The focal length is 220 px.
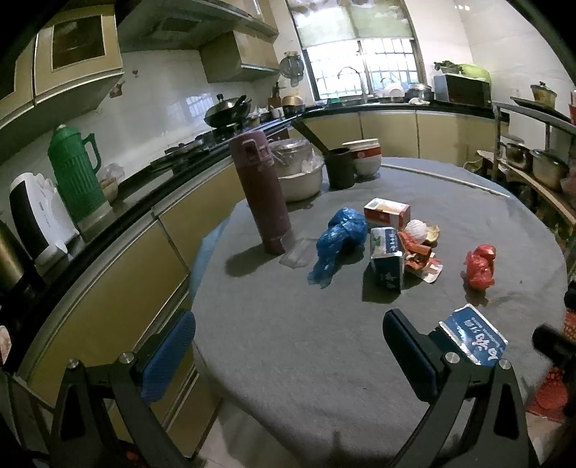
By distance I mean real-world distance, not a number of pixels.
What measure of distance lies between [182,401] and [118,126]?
119.9 centimetres

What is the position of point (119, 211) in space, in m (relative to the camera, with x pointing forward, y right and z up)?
(0.427, -0.416, 0.087)

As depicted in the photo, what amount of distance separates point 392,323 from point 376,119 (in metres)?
1.63

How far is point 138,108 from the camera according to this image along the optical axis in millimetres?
807

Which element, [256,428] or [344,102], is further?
[344,102]

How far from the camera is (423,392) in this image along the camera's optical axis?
5.9cm

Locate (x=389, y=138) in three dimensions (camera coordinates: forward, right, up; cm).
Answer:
(134.1, 74.0, 78.6)

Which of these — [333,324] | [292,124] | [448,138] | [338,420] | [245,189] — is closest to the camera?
[338,420]

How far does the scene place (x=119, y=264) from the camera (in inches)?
15.22

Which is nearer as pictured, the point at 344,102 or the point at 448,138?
the point at 448,138

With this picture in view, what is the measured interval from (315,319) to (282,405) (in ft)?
0.40

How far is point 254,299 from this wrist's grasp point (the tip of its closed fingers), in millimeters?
220

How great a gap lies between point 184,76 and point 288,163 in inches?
50.55

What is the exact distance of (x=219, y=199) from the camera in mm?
700

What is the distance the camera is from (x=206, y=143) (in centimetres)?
91.9

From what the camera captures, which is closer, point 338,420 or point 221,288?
point 338,420

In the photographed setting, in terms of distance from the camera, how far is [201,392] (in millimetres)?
562

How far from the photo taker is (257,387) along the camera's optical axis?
0.723 feet

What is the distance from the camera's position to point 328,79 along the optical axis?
1.76 metres

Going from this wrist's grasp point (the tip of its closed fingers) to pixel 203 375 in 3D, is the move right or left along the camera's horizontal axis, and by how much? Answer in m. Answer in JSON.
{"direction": "left", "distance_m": 0.119}

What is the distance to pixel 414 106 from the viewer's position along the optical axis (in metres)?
1.12

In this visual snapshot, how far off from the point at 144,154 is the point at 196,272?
920mm

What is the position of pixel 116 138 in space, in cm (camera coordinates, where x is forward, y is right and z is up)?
(73.5, -83.4, 53.1)

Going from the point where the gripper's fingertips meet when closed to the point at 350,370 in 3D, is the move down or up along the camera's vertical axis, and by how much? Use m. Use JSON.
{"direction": "down", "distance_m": 0.104}

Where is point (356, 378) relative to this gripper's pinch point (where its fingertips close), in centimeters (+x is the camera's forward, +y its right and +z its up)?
(7.4, 7.6, -11.0)

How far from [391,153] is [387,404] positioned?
1.64m

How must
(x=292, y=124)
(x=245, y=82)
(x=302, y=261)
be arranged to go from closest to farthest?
(x=302, y=261), (x=292, y=124), (x=245, y=82)
